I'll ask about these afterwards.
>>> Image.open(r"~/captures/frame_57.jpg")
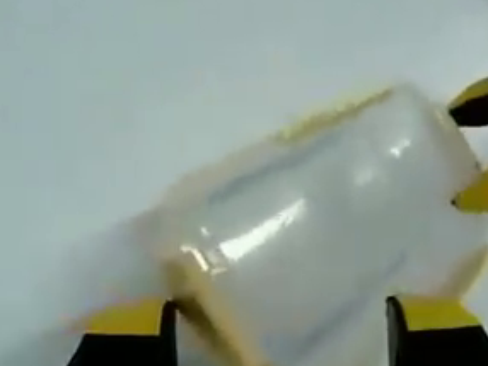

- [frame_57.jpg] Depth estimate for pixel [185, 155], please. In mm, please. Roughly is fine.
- approximately 206mm
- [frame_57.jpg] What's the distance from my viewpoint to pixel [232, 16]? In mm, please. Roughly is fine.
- approximately 255mm
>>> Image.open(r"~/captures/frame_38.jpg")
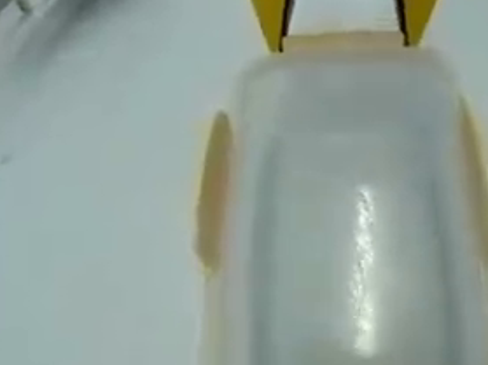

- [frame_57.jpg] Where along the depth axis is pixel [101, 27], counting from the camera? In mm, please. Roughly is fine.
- approximately 210mm
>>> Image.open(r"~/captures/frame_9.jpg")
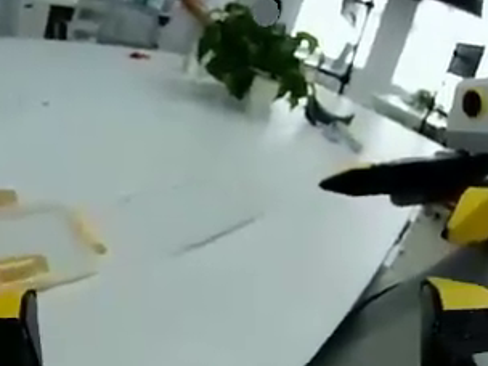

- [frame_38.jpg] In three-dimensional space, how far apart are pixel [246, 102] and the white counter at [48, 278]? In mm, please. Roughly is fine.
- approximately 202mm
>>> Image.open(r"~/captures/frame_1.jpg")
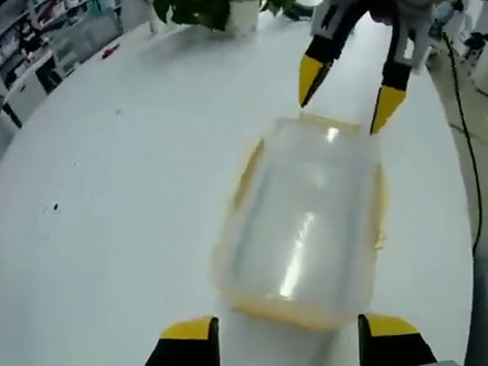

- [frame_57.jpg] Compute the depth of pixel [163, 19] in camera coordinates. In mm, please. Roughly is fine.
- approximately 230mm
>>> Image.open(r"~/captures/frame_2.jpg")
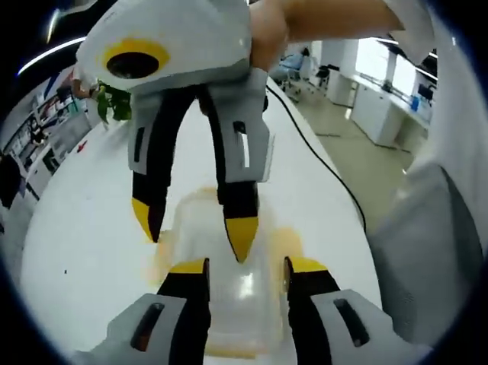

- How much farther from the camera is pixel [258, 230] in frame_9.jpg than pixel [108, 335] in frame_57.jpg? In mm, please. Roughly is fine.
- 372mm
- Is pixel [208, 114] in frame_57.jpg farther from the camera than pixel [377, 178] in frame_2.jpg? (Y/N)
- N
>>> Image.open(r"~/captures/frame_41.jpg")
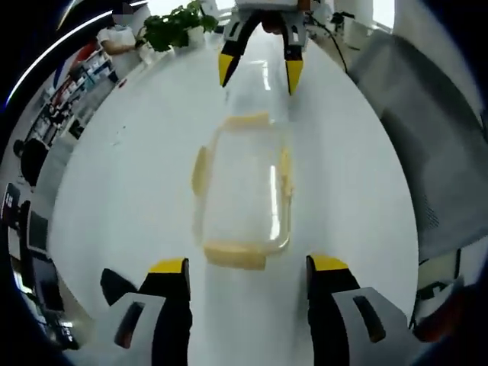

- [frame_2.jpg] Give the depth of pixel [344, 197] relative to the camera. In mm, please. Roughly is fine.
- approximately 267mm
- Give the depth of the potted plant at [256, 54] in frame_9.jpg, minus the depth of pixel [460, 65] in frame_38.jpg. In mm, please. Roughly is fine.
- 601mm
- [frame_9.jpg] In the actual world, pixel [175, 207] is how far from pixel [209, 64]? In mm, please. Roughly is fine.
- approximately 649mm
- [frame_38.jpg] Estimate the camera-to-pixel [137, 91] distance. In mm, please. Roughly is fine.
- approximately 332mm
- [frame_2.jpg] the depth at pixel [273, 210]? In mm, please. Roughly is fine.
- approximately 253mm
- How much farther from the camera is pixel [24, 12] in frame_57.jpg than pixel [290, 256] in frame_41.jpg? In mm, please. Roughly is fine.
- 38mm
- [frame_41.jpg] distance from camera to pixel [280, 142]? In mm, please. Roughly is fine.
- approximately 214mm
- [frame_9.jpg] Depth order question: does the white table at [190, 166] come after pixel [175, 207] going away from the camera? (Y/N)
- Y
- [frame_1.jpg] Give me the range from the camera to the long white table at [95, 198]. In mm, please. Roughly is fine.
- approximately 286mm
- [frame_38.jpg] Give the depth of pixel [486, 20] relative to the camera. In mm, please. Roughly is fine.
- approximately 270mm
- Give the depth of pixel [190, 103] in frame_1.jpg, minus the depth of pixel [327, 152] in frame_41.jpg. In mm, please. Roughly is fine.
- 179mm
